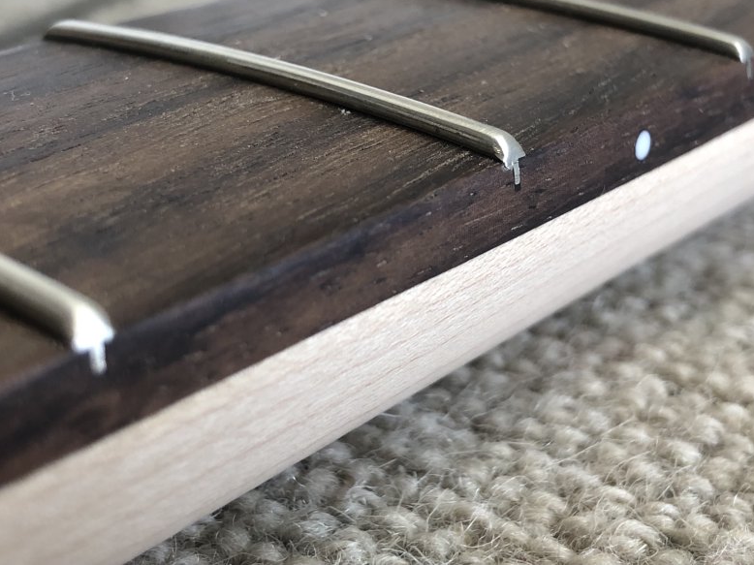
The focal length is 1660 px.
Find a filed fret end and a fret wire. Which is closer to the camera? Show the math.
Filed fret end: at (91, 333), depth ≈ 9.4 cm
Fret wire: at (304, 86), depth ≈ 12.7 cm
Compare the depths: 9.4 < 12.7
Answer: filed fret end
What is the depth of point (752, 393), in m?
0.135
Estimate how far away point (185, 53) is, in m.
0.134
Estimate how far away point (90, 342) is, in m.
0.094
